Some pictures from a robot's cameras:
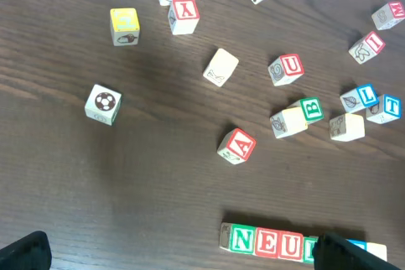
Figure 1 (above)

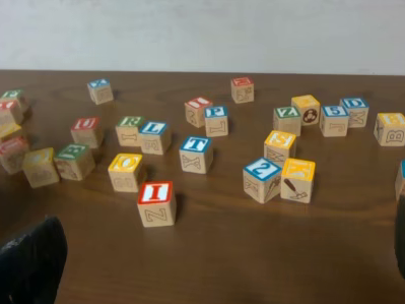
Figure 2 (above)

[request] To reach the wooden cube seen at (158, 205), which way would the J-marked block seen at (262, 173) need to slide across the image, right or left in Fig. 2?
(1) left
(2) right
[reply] (1) left
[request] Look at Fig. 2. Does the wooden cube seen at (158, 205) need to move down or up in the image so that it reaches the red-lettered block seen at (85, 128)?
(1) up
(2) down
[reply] (1) up
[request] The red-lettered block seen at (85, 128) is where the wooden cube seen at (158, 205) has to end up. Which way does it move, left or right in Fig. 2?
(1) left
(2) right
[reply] (1) left
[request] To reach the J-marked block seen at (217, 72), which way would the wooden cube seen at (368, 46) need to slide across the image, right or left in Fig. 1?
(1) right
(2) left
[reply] (2) left
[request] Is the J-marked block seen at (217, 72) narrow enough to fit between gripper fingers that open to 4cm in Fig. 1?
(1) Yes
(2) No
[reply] (1) Yes
